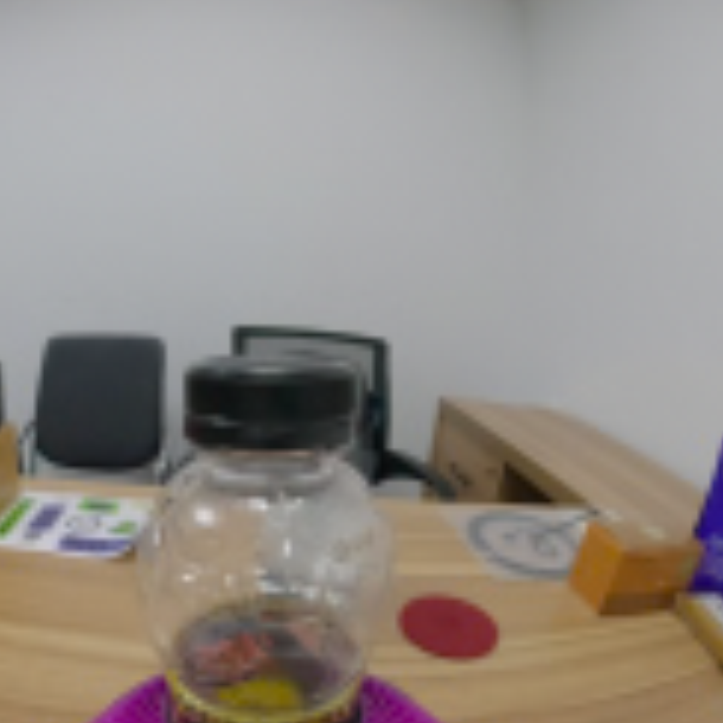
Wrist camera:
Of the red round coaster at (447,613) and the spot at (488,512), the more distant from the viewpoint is the spot at (488,512).
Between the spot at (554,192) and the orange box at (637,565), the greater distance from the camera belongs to the spot at (554,192).
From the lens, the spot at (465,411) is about 1.32 m away.
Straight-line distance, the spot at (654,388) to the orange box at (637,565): 0.96 m.
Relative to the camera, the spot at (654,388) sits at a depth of 1.23 m.
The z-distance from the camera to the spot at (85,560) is 0.40 m.
